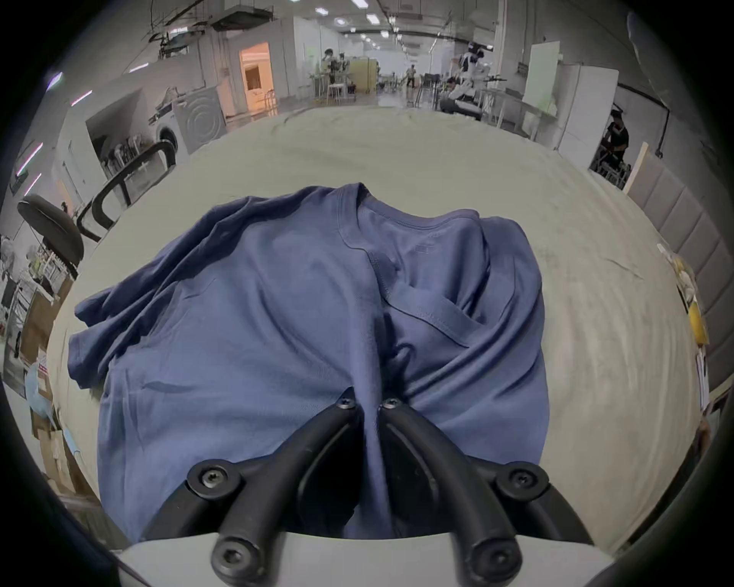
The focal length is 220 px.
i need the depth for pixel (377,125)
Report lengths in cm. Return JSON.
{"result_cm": 39.6}
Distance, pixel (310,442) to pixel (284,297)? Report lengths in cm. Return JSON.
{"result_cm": 9.0}
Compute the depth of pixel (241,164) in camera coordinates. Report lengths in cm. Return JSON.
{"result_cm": 28.6}
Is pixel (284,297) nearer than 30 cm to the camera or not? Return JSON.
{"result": true}
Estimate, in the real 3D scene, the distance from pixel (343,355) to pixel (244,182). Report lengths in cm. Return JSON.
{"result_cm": 27.3}
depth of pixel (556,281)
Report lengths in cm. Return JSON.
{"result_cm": 14.5}
